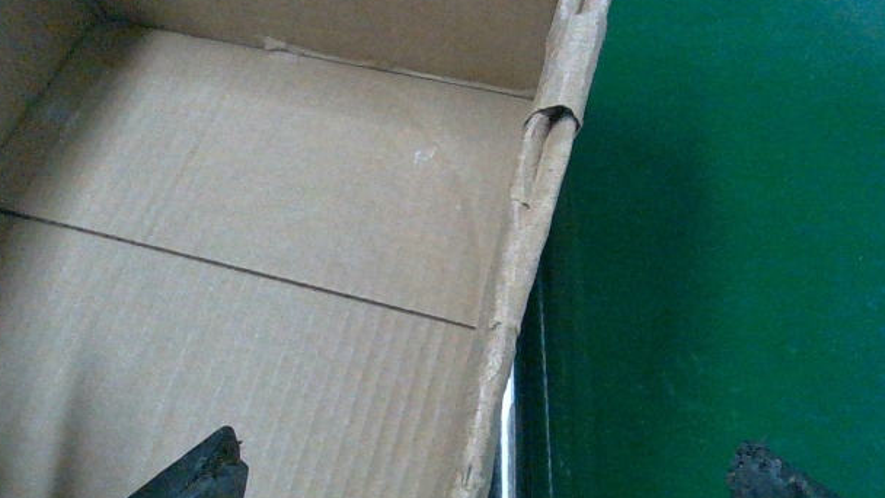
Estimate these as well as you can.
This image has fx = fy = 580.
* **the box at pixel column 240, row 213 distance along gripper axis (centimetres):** 22.1
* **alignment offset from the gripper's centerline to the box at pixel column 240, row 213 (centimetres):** left 11.6, then down 3.8
